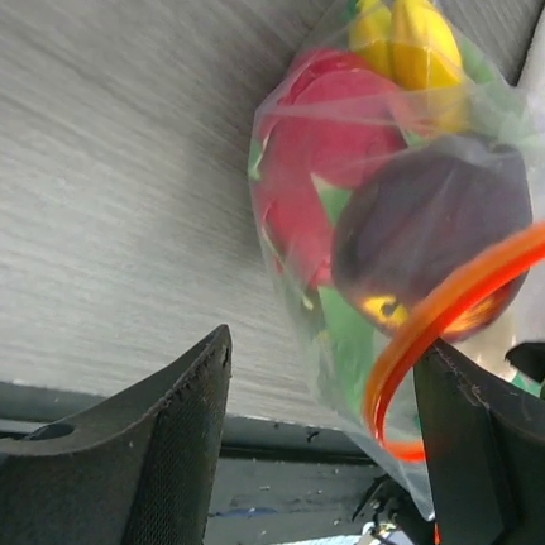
(1) Using screen coordinates where y increases downward, is the dy needed to move a cursor from the pink-red dragon fruit at pixel [326, 119] to the orange-red zip strip at pixel [527, 252] positive or negative?
Solution: positive
(2) After the wrist spins the camera 180 degrees about its viewing axis, where does the yellow banana at pixel [420, 43] appear, left or right?
Solution: left
(3) Does the orange-red zip strip at pixel [527, 252] come after or before the image centre in a left-to-right scan?
Solution: after
(4) With a barrier placed midway between the pink-red dragon fruit at pixel [326, 119] and the orange-red zip strip at pixel [527, 252], which side of it in the image, right or left, would the arm reach to grab the orange-red zip strip at pixel [527, 252]?
Solution: right
(5) Suppose the orange-red zip strip at pixel [527, 252] and the yellow banana at pixel [420, 43] traded spots. Would the orange-red zip strip at pixel [527, 252] then be nearer the camera than the yellow banana at pixel [420, 43]?
Solution: no
(6) If a push sent the pink-red dragon fruit at pixel [326, 119] sliding toward the yellow banana at pixel [420, 43], which direction would it head from the camera's viewpoint, left or right?
Solution: right
